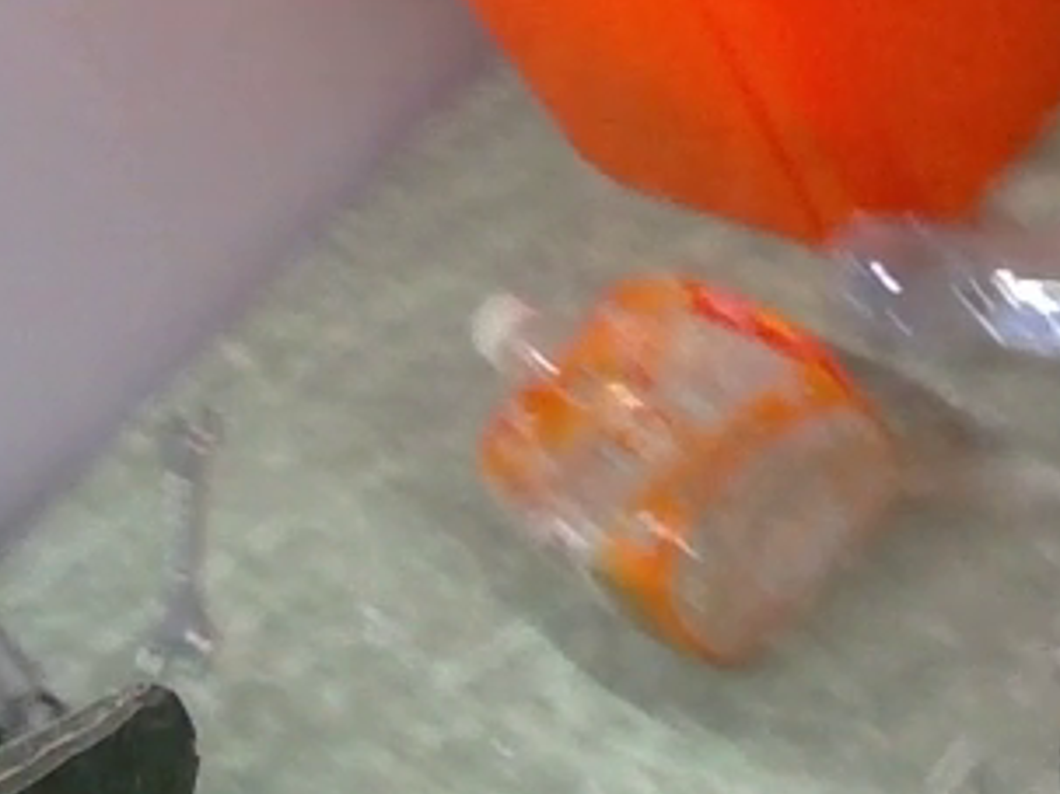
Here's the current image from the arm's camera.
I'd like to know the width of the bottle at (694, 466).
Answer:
11.6 cm
